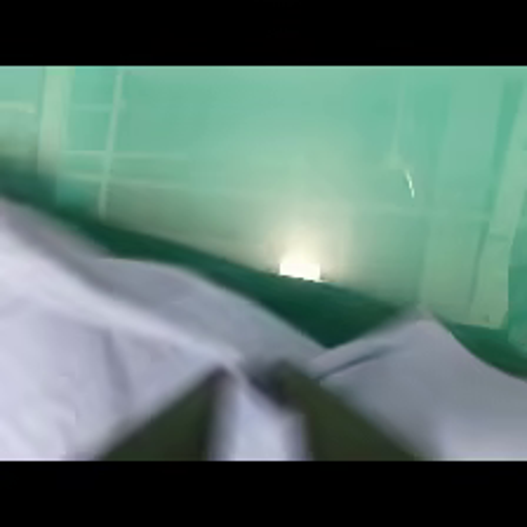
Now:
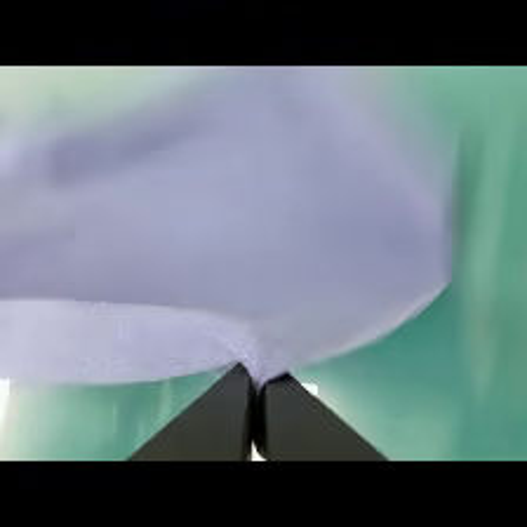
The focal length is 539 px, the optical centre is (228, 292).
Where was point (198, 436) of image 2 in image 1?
on the gripper
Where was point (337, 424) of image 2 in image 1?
on the gripper
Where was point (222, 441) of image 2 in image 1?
on the gripper
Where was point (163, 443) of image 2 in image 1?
on the gripper
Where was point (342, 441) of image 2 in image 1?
on the gripper
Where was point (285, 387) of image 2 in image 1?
on the gripper
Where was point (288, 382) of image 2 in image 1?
on the gripper
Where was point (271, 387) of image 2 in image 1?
on the gripper
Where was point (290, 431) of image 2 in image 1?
on the gripper
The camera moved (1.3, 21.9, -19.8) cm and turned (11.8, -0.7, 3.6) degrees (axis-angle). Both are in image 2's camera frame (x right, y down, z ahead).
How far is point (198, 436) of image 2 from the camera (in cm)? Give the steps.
Match in image 1: it moves with the camera, so can't triangulate
Depth by eye ≈ 11.4 cm
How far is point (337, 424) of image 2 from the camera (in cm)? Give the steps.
Match in image 1: it moves with the camera, so can't triangulate
Depth by eye ≈ 12.1 cm
